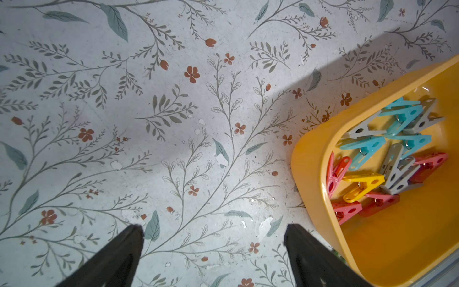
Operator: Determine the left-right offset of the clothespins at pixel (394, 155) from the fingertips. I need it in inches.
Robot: 8 in to the right
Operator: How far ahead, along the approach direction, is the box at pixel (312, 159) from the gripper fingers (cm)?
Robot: ~6 cm
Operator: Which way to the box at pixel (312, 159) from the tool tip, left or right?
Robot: right
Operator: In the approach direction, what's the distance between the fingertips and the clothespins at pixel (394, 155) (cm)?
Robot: ~11 cm
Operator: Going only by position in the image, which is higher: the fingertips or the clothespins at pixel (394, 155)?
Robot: the clothespins at pixel (394, 155)
